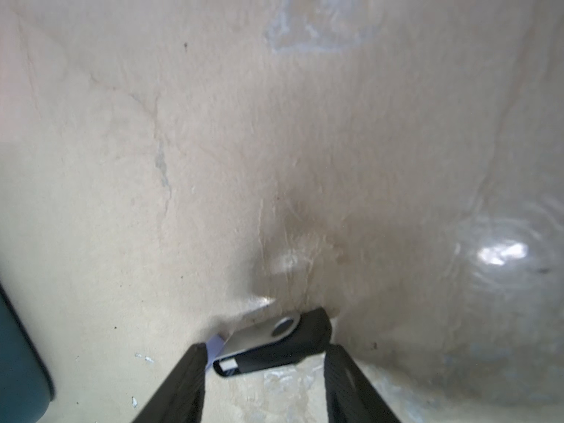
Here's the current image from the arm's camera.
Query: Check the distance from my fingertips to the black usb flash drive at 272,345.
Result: The gap is 6 mm.
